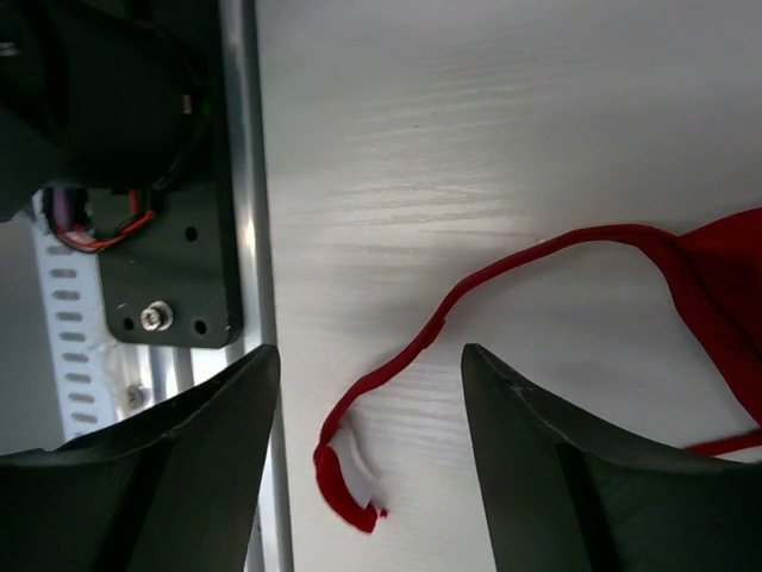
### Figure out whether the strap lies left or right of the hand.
To center on the strap, the arm must translate right.

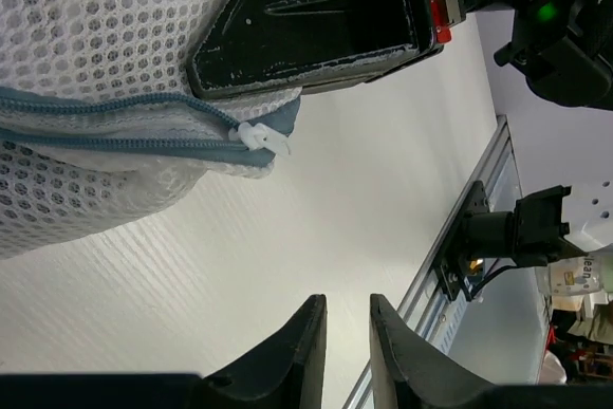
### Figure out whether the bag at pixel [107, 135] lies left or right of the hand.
To center on the bag at pixel [107, 135], the arm must translate left.

